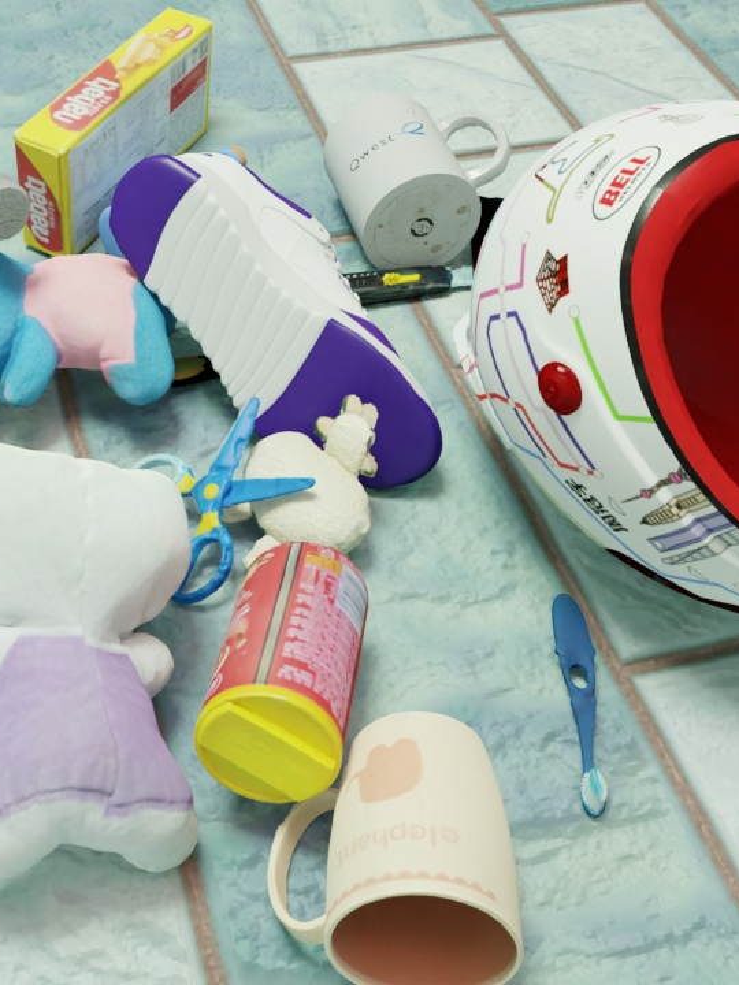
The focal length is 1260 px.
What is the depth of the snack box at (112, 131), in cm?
90.0
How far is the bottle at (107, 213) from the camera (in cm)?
88.6
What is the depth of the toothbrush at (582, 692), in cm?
64.2
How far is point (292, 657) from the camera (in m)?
0.570
